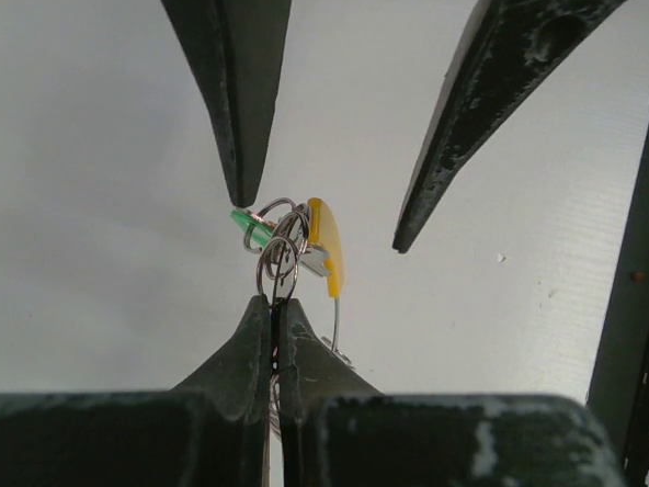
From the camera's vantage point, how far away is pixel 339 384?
8.2 cm

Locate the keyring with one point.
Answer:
(296, 250)

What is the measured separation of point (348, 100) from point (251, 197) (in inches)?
9.02

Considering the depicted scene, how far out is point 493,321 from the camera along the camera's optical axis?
32.6cm

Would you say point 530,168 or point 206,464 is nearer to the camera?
point 206,464

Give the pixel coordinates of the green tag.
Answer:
(246, 221)

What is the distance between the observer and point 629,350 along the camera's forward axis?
31.9 centimetres

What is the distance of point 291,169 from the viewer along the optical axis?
35.9 centimetres

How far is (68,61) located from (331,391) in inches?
16.95

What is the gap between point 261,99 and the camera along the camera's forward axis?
0.14 meters

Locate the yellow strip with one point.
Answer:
(326, 245)

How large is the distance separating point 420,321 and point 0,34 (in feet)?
1.46

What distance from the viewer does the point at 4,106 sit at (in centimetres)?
39.7

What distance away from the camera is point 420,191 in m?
0.13

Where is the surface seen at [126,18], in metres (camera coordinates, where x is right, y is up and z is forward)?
(-0.171, 0.195, 0.397)

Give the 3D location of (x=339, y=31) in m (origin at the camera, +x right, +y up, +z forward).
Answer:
(0.011, 0.165, 0.373)

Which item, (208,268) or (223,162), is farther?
(208,268)

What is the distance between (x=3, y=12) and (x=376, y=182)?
37.9cm

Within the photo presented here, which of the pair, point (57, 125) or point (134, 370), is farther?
point (57, 125)

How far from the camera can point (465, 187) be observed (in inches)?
13.51
